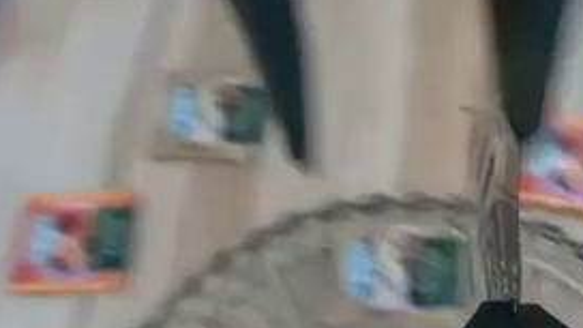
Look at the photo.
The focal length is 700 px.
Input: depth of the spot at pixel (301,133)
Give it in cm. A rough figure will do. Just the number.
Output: 12
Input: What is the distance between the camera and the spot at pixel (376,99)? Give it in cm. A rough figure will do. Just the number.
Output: 45
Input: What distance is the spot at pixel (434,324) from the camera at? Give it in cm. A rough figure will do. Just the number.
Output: 37
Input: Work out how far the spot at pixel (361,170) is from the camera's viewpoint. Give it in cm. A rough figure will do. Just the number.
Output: 43
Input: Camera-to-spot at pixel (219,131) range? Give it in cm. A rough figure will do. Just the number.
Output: 47
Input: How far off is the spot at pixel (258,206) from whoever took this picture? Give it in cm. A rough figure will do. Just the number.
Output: 44
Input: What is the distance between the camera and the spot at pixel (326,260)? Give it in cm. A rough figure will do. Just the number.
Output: 41
